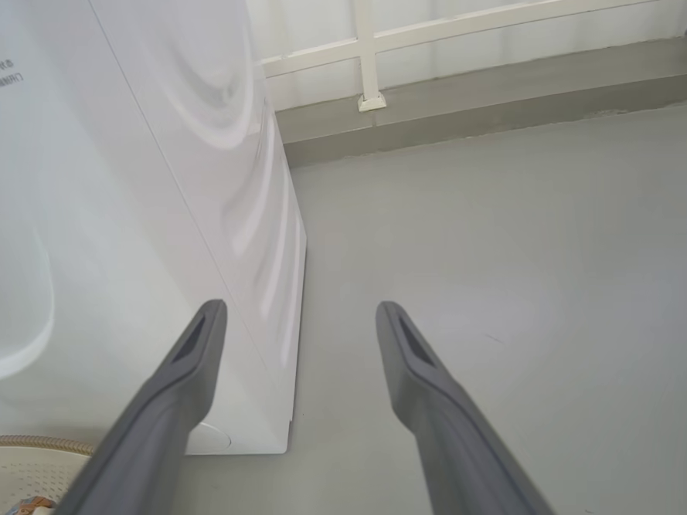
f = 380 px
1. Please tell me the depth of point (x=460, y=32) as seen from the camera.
approx. 102 centimeters
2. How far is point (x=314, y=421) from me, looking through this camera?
approx. 50 centimeters
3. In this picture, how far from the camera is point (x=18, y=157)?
approx. 18 centimeters
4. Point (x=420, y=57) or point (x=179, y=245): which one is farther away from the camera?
point (x=420, y=57)
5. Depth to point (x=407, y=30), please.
approx. 101 centimeters
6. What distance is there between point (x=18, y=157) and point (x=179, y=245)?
approx. 10 centimeters
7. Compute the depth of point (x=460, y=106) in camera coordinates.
approx. 101 centimeters
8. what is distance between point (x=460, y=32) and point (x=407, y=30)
approx. 13 centimeters
